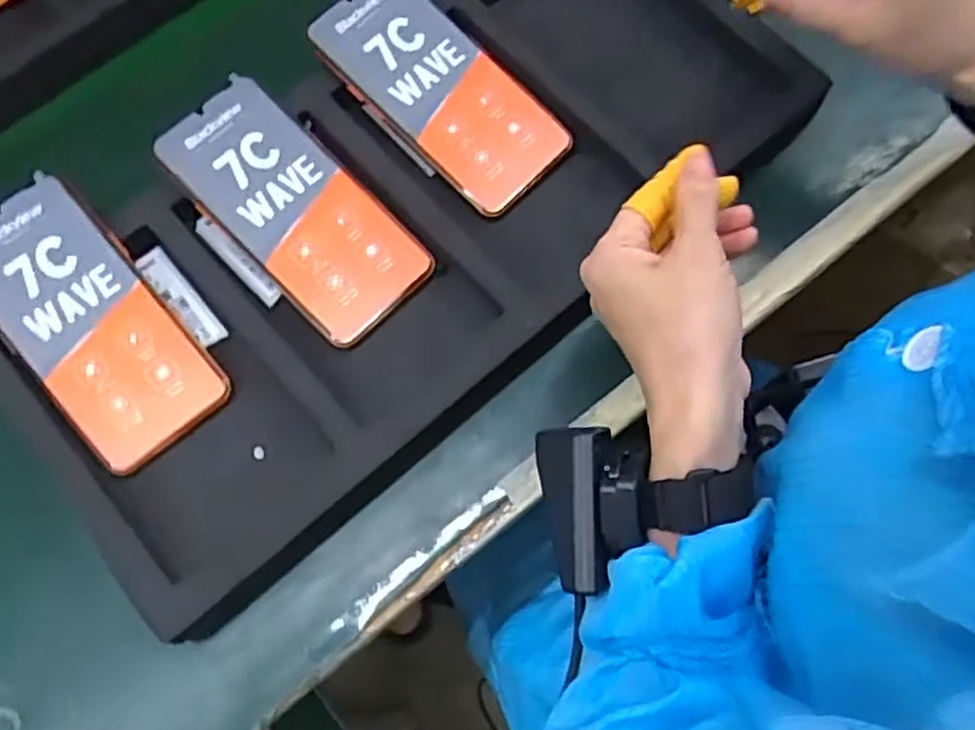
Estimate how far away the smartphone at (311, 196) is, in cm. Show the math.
Opposite edges: (197, 111), (391, 312)
Real size parallel to the image plane ≈ 16.1 cm
Size in the image = √((391 - 197)² + (312 - 111)²) = 279 px
Focal length ≈ 760 px
Distance from the camera = focal length · real size / size in the image = 760 · 16.1 / 279 = 43.9 cm
